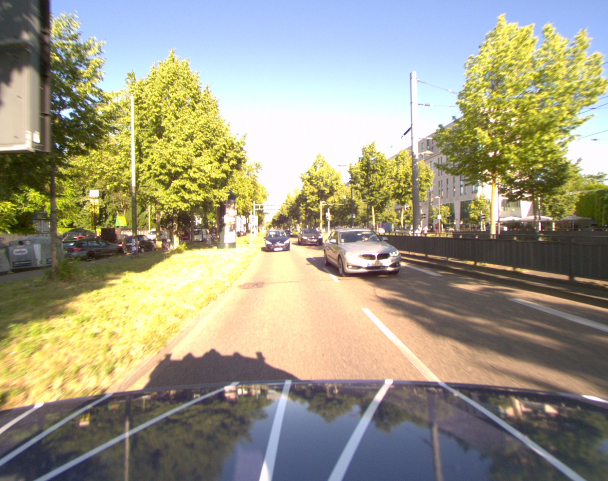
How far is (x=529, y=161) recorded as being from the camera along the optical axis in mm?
8547

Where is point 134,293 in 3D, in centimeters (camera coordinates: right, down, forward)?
(-406, 126, 695)

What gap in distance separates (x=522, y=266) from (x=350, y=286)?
4298 mm

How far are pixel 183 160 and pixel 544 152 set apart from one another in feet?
44.4

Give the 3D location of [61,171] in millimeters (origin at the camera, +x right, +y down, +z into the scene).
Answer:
(-7300, -2070, 8510)

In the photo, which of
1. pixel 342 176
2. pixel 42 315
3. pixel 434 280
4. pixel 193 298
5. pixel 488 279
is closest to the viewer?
pixel 42 315

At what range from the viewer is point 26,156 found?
141 inches

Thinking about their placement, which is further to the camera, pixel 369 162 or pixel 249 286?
pixel 369 162

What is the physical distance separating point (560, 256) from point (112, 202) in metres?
64.0

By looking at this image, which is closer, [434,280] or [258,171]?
[434,280]

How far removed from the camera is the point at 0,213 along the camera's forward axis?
2307 cm

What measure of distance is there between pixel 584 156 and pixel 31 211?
42.4 meters

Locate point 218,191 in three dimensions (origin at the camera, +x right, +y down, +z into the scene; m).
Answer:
(-5.64, -3.22, 19.23)

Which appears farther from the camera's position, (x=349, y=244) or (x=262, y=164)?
(x=262, y=164)

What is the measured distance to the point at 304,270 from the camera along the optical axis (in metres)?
12.1

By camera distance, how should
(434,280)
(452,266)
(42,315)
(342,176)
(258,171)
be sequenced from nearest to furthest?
(42,315), (434,280), (452,266), (342,176), (258,171)

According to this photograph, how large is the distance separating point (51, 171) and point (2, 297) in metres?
3.25

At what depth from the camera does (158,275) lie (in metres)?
9.94

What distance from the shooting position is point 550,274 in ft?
23.3

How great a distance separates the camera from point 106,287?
7.83 m

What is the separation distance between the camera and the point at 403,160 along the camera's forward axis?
3887 cm

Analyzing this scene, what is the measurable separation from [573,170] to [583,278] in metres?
17.9

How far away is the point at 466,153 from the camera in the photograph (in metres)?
10.7
